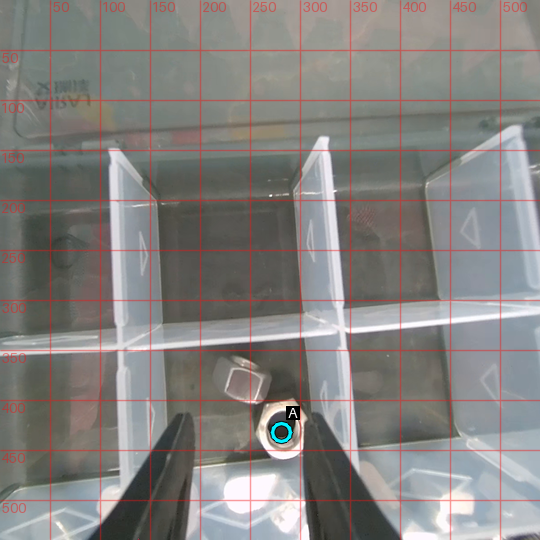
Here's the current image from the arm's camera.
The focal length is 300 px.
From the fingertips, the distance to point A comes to 58 mm.
